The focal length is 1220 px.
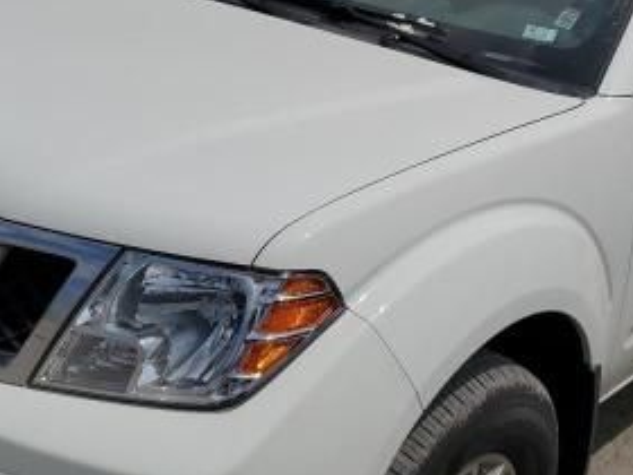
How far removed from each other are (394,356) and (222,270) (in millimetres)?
325

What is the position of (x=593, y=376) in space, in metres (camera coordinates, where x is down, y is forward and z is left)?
(0.31, 2.74, -0.63)

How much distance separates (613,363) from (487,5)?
93cm

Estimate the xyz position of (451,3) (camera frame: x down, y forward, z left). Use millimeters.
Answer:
(-579, 3002, -333)

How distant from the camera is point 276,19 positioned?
2.98 meters

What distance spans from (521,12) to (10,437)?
5.36 feet

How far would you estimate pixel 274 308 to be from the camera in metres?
1.93

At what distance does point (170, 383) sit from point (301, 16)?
52.7 inches

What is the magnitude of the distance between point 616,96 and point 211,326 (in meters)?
1.22

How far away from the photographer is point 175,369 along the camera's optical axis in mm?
1929

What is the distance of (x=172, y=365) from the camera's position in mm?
1931

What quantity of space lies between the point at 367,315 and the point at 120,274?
398 mm

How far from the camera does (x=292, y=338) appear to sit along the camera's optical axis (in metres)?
1.93

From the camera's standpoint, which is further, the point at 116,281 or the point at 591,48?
the point at 591,48

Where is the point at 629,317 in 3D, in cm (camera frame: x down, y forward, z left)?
(20, 298, -77)

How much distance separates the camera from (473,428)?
2266mm

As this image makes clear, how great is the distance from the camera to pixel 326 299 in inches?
77.3

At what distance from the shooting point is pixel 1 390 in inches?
76.6

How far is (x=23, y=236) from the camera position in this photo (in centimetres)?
197
